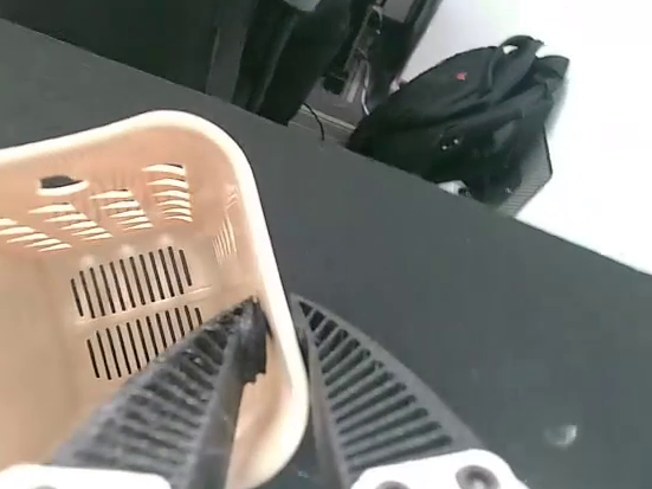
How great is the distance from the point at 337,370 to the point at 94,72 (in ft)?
1.340

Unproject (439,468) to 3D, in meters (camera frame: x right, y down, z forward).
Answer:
(0.016, 0.032, 0.079)

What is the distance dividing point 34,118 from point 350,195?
0.781ft

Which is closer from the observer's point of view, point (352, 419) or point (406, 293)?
point (352, 419)

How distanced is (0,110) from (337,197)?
25.1cm

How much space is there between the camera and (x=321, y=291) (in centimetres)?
35.0

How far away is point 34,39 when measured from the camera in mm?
431

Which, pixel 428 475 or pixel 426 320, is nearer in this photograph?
pixel 428 475

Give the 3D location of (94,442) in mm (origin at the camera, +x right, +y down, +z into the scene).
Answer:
(-36, 31, 85)

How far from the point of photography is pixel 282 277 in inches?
13.67

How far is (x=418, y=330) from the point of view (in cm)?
35.4

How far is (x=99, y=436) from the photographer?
0.086m

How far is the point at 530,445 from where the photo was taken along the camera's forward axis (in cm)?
32.6

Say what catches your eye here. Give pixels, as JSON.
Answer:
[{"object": "black backpack", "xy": [470, 105]}, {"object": "basket", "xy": [81, 294]}]

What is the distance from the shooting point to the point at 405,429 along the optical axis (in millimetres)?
89

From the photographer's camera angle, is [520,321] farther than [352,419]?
Yes

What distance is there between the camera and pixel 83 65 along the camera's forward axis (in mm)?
428
